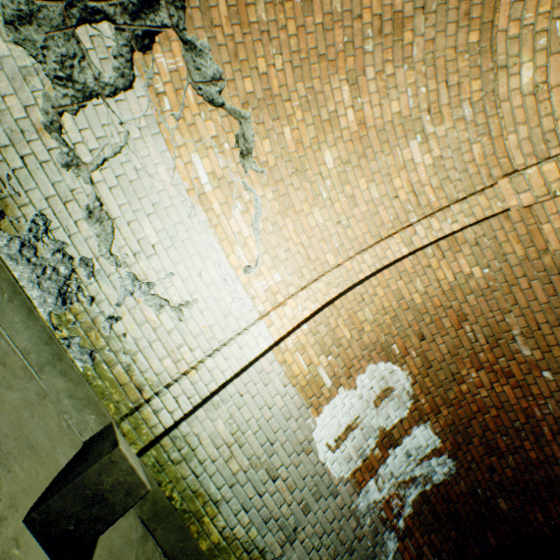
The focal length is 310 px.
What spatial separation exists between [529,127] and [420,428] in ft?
12.0

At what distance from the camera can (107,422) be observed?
251 centimetres

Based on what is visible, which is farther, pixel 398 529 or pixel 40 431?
pixel 398 529

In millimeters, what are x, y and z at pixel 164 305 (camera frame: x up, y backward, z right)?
(-240, -2976, -1100)

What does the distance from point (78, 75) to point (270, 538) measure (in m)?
4.48

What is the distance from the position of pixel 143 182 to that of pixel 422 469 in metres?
4.84

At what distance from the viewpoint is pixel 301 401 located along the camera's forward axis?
357 centimetres

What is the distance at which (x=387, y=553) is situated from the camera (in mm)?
3794

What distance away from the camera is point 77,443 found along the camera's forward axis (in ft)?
7.50

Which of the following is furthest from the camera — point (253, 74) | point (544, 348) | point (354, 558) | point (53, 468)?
point (544, 348)

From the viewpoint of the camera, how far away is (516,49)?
2.78 m

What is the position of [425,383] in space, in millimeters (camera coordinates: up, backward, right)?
(-1383, -4198, 1939)

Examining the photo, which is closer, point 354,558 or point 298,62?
point 298,62

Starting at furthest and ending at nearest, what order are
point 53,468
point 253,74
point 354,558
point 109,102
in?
point 354,558 → point 253,74 → point 109,102 → point 53,468

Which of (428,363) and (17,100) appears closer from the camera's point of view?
(17,100)

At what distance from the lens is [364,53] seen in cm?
331

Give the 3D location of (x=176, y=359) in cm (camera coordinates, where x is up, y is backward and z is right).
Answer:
(-75, -297, -99)

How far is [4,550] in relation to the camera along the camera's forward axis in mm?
1407

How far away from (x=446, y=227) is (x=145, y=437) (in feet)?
12.1

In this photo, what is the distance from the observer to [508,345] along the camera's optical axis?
3956mm

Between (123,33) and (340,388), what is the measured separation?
13.4 ft

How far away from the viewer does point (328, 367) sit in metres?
3.81

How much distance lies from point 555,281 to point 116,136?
467 cm
